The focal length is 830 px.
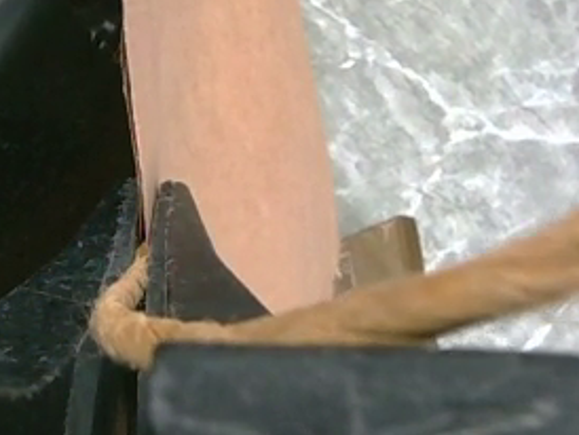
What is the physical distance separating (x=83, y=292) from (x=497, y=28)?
0.50 m

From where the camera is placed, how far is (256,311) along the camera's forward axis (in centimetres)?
9.0

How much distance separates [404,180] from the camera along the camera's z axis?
0.52 meters

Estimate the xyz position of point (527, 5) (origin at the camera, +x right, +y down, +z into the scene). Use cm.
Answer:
(15.6, -14.0, 55.5)

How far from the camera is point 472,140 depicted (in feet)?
1.78

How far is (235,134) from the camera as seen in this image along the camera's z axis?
0.18 m

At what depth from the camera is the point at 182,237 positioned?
0.11 meters

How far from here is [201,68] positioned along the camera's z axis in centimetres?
16.4

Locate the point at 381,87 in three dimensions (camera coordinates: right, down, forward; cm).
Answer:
(5.5, -8.0, 51.0)

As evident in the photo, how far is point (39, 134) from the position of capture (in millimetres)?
123

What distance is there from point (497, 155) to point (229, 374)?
53.7cm

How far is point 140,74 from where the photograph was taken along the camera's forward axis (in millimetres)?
140

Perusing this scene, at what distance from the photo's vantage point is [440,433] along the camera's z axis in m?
0.03

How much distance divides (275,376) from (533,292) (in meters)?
0.03

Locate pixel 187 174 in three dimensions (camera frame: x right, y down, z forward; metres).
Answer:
(-0.019, -0.008, 0.151)
